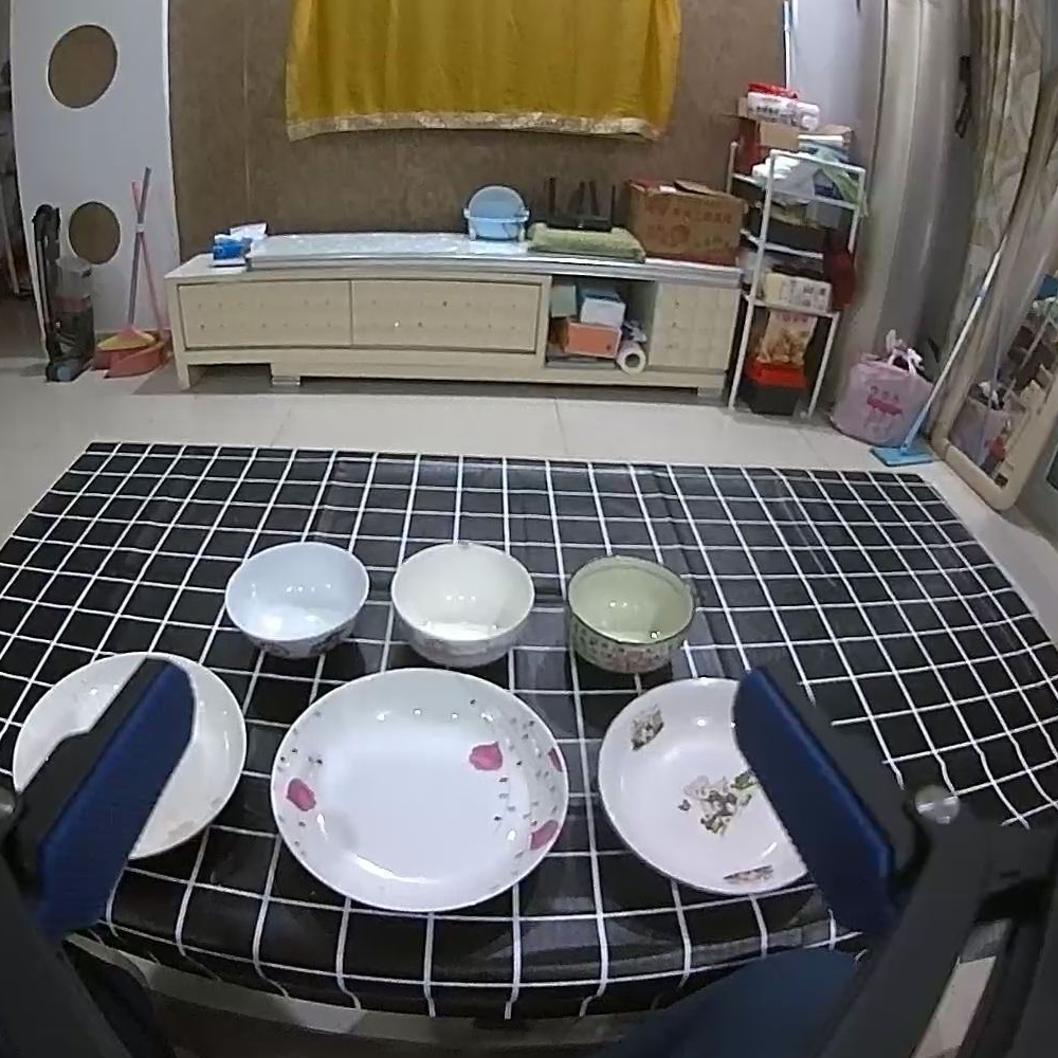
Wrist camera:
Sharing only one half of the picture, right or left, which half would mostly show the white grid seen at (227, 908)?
left
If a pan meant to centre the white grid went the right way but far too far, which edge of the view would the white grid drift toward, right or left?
right
